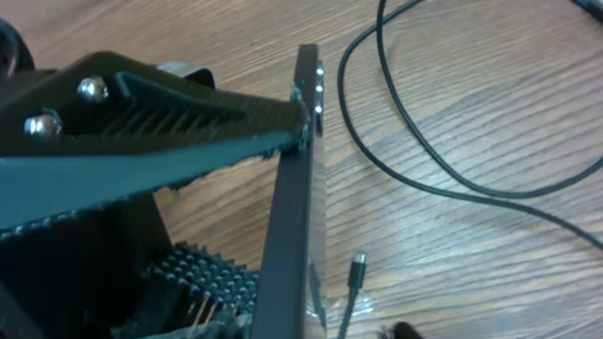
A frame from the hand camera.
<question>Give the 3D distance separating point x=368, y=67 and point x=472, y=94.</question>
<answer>They're about 9.4 centimeters apart.</answer>
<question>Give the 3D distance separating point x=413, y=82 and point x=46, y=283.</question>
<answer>They're about 31.4 centimeters apart.</answer>
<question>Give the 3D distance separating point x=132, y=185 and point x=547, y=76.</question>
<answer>They're about 34.4 centimeters apart.</answer>
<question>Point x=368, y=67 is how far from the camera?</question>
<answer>Estimated at 37.8 centimeters.</answer>
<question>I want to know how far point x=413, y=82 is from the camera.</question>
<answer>Maybe 36.2 centimeters.</answer>
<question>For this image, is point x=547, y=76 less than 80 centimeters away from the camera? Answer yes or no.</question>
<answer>Yes</answer>
